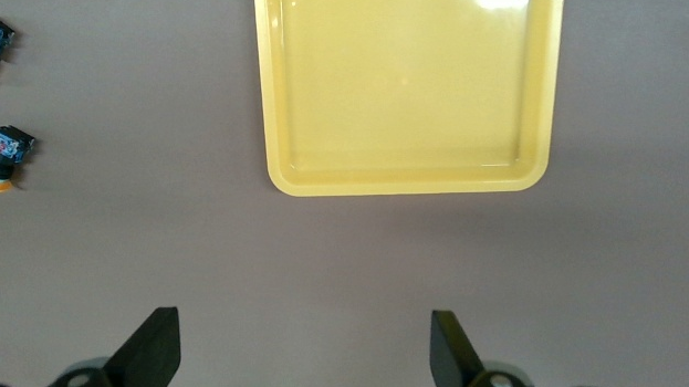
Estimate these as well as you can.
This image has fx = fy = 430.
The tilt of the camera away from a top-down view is 19 deg.
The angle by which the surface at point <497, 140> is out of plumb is 89 deg.
